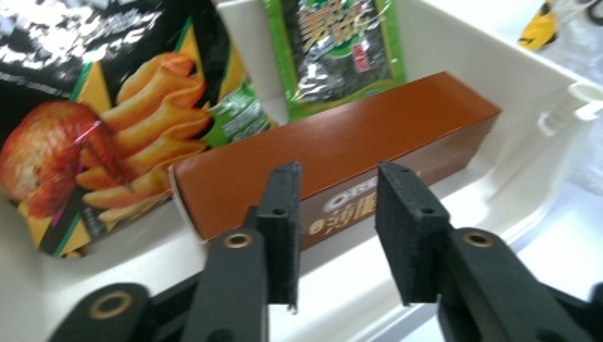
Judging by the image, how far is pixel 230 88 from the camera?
0.178 metres

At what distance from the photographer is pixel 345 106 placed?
184 mm

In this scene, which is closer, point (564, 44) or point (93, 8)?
point (93, 8)

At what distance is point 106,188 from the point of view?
152 mm

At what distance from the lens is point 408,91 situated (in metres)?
0.197

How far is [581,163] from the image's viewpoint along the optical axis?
0.195 m

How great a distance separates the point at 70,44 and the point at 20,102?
0.098 ft

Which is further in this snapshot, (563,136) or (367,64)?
(367,64)

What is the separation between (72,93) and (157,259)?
0.309 feet

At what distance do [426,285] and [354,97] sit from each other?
7.17 inches

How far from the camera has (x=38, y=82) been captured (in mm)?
129

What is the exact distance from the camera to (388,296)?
16.7 cm

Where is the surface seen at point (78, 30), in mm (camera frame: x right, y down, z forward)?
(-91, -57, 132)

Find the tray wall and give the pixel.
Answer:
(512, 87)

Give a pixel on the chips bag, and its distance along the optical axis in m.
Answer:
(102, 103), 0.140 m

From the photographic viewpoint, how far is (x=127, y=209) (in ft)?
0.540

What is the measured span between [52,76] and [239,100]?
0.273 ft

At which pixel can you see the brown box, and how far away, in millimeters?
(348, 141), 167 millimeters

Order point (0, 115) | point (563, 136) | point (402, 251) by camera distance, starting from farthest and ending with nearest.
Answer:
point (563, 136), point (0, 115), point (402, 251)

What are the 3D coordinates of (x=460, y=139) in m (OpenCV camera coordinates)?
(0.093, -0.018, 0.187)
